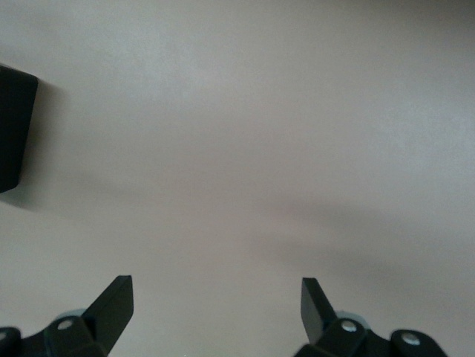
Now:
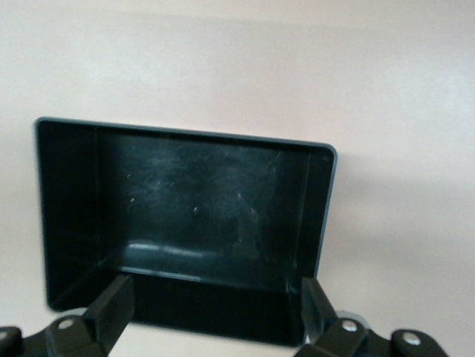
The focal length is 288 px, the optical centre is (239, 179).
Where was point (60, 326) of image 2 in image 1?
on the gripper
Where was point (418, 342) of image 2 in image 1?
on the gripper
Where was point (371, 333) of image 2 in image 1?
on the gripper
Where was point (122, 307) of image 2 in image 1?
on the gripper
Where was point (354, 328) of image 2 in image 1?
on the gripper
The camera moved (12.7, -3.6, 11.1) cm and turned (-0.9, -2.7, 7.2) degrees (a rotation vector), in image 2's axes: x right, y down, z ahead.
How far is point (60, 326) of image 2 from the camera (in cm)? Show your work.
In image 1: it moves with the camera, so can't triangulate
Depth ≈ 10.3 cm
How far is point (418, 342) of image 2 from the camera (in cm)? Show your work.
In image 1: it moves with the camera, so can't triangulate
Depth ≈ 9.3 cm
